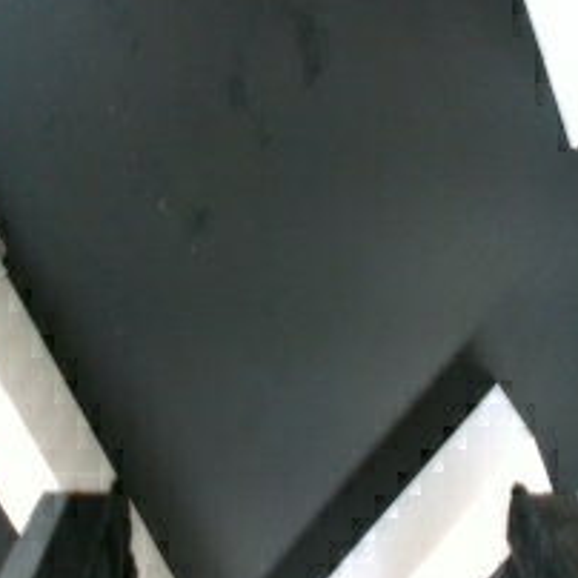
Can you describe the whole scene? A plain dark grey surface with a few faint smudges and specks fills most of the view. Pale, straight-edged shapes come in from the left, the lower right and the top right corner, and dark pieces that look like gripper fingers show at the bottom corners.
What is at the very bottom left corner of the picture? It is a dark, blocky piece that looks like part of the gripper.
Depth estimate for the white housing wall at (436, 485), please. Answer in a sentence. The camera is 202 mm from the white housing wall at (436, 485).
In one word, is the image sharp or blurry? Blurry
